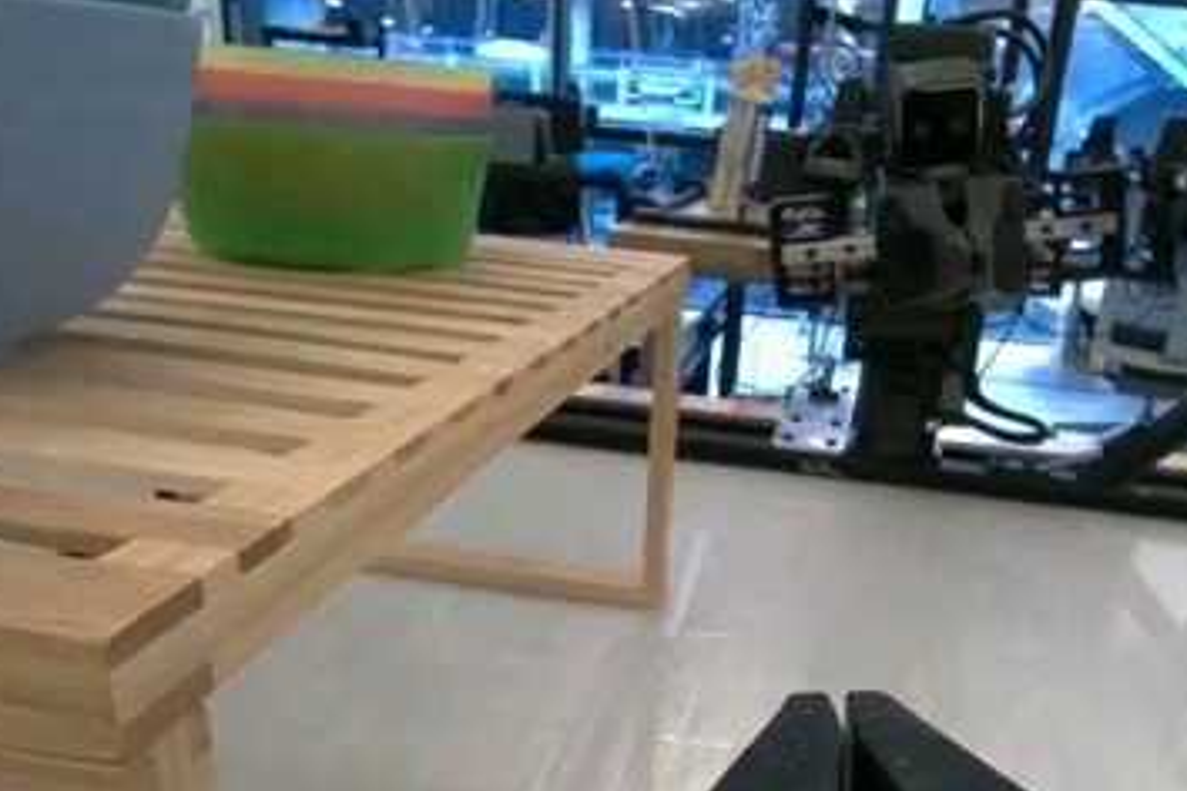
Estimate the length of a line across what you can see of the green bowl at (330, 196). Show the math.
Actual size ≈ 4.7 cm
Edges: (328, 266), (338, 125)
Size in pixels = √((338 − 328)² + (266 − 125)²) = 141 px
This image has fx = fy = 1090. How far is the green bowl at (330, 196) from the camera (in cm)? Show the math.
Depth = focal length × actual size ÷ size in pixels = 1090 × 4.7 ÷ 141 = 36.3 cm
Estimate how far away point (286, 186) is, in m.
0.363
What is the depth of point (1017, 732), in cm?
49.0
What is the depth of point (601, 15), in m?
4.387
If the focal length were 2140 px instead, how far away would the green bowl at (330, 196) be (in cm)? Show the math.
Depth = focal length × actual size ÷ size in pixels = 2140 × 4.7 ÷ 141 = 71.3 cm
